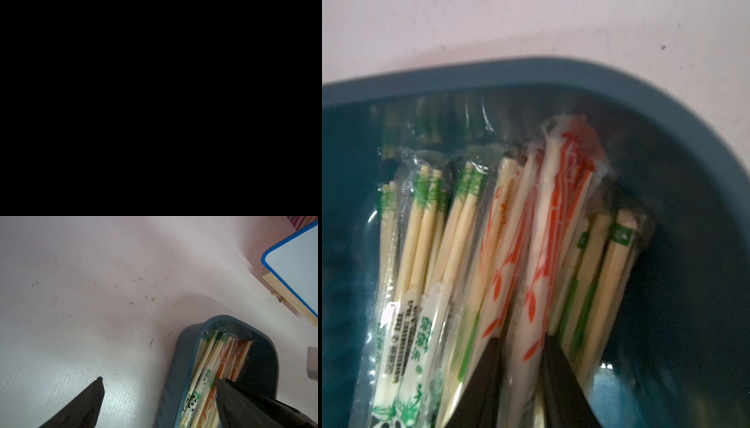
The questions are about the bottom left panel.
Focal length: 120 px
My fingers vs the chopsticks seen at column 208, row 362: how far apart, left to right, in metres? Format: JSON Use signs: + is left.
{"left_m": -0.082}
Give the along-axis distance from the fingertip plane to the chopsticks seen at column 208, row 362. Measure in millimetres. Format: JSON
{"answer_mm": 81}
